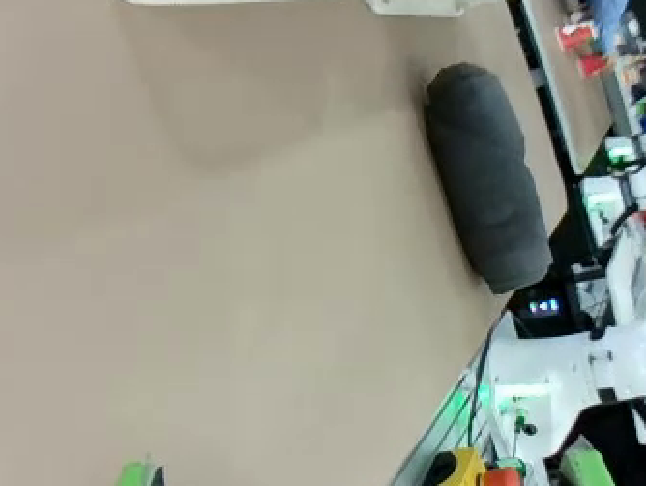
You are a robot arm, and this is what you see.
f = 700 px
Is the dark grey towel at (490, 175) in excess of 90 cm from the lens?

No

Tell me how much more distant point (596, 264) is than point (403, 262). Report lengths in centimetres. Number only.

157.0

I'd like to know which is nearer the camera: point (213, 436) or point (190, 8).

point (213, 436)

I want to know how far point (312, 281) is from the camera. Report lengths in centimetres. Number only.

42.0

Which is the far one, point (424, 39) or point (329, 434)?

point (424, 39)

